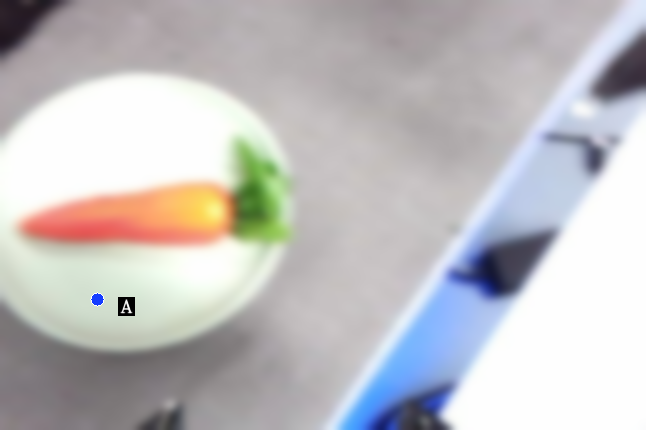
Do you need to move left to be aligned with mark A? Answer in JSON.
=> {"result": true}
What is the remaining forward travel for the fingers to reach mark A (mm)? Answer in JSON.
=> {"result_mm": 278}
